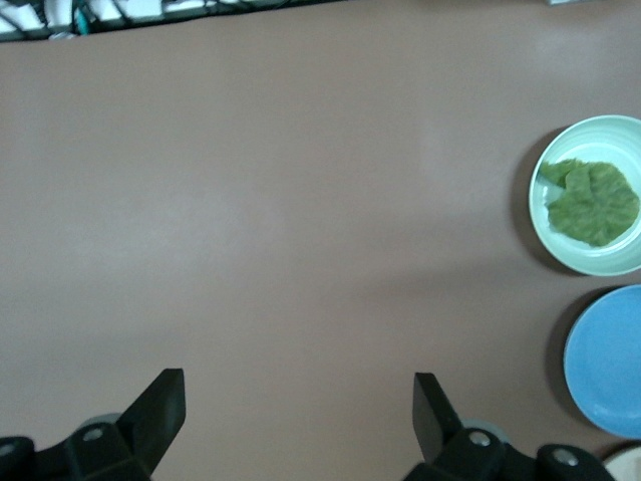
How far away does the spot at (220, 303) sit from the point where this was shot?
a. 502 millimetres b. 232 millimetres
a
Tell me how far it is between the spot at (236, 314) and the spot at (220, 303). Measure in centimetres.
2.5 centimetres.
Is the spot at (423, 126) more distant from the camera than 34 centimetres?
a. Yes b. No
a
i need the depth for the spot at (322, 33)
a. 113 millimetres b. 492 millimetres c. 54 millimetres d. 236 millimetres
b
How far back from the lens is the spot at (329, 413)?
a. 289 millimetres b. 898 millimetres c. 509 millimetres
c
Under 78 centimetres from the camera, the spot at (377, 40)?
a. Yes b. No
a
